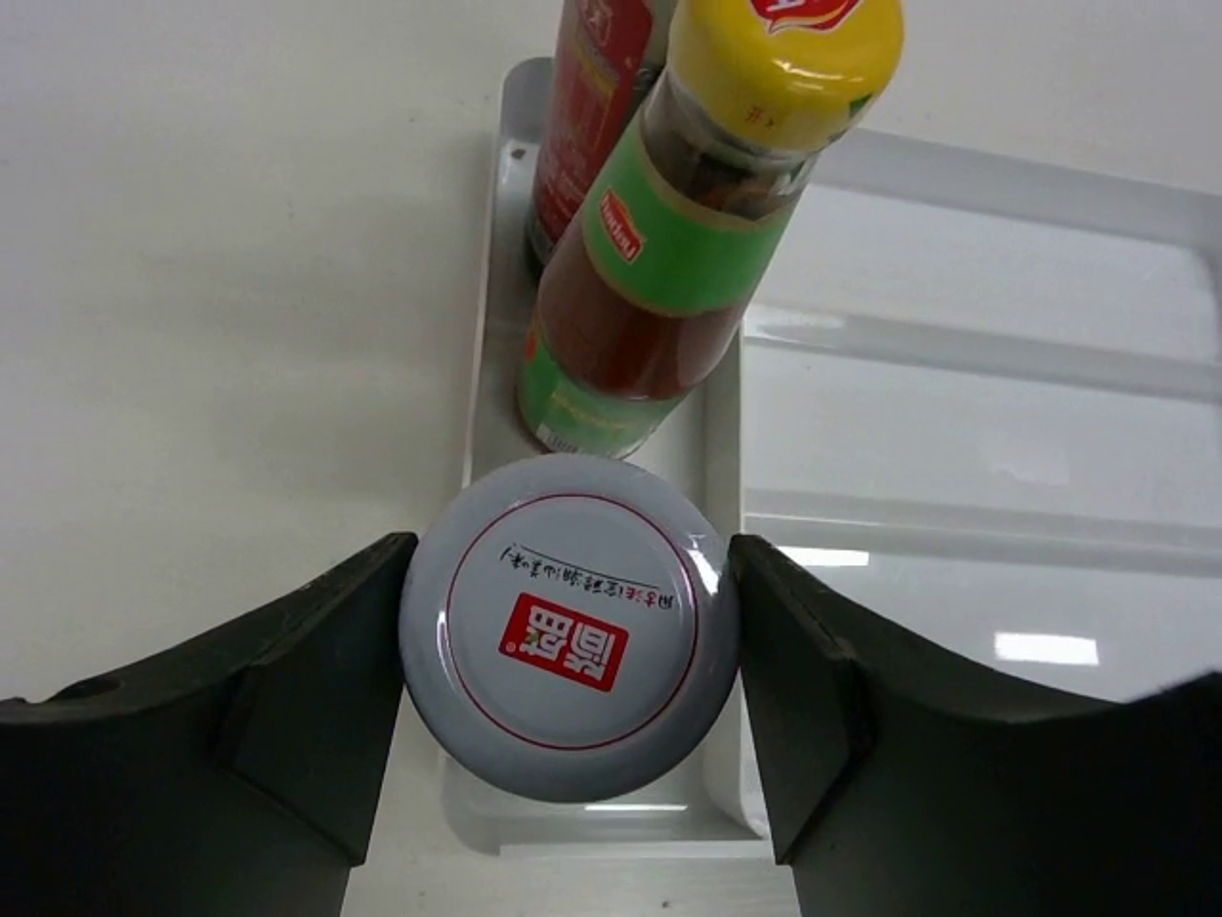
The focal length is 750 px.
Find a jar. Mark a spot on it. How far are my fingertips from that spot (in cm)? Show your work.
Where the fingertips would meet: at (573, 552), depth: about 14.9 cm
Jar: at (646, 287), depth: about 15.2 cm
Ahead = object depth - fingertip depth = 15.2 - 14.9 = 0.3 cm
Right of the fingertips: about 1.5 cm
Down from the fingertips: about -5.4 cm
Distance = sqrt(ahead^2 + right^2 + down^2) = sqrt(0.3^2 + 1.5^2 + (-5.4)^2) = 5.6 cm
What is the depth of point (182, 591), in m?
0.247
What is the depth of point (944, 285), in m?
0.327
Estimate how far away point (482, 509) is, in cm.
13.5
